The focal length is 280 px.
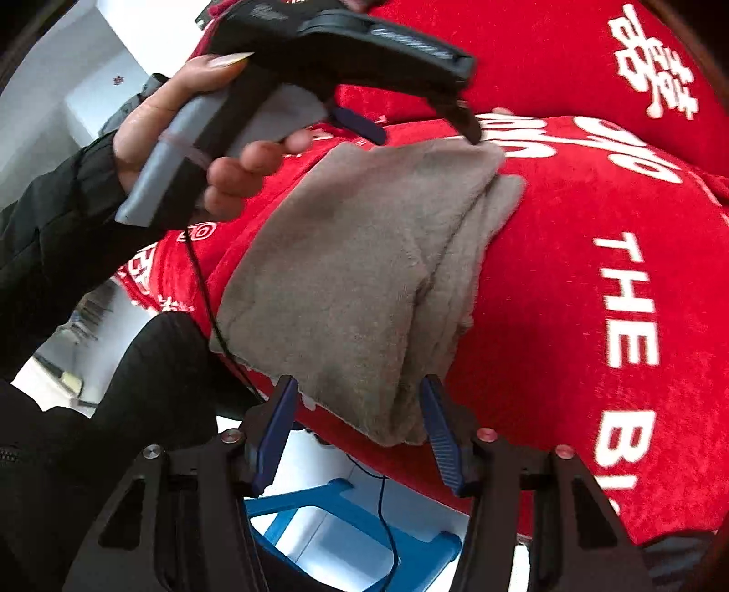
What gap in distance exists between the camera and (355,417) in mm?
136

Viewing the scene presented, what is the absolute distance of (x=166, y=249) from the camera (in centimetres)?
56.4

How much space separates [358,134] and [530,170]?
0.586 feet

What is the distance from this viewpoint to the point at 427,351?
0.134m

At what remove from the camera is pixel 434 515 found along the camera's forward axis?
1.529 feet

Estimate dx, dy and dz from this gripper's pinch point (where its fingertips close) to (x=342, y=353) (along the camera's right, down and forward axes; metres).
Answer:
(-0.009, -0.014, 0.022)

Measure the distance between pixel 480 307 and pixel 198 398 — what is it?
0.348 meters

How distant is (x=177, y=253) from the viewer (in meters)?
0.511

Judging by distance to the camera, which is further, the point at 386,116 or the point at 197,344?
the point at 386,116

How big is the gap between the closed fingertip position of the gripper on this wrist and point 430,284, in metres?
0.062

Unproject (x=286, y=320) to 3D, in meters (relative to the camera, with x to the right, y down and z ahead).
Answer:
(-0.048, 0.007, 0.187)

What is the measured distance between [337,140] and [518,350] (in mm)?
654

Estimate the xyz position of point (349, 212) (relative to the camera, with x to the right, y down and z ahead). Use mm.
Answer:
(-6, -74, 202)

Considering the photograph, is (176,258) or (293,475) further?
(293,475)

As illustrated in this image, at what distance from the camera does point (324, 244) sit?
0.195 meters

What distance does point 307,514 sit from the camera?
1.865ft

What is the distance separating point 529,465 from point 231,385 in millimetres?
444

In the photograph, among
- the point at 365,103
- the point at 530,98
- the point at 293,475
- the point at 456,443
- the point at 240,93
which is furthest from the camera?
the point at 293,475

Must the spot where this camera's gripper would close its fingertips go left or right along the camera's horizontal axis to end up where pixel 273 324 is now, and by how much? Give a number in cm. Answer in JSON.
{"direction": "left", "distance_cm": 6.1}

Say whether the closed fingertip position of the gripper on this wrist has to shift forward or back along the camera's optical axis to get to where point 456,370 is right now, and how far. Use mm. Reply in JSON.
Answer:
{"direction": "forward", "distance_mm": 34}

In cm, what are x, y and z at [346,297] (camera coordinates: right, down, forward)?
(-0.6, -0.8, 16.2)

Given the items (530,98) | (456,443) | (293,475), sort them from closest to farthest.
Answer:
(456,443)
(530,98)
(293,475)

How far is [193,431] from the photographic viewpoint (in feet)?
0.926

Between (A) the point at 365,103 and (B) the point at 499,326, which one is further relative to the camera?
(A) the point at 365,103

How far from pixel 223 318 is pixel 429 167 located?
21.7cm

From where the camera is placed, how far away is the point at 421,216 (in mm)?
158

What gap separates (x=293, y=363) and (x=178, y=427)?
8.89 inches
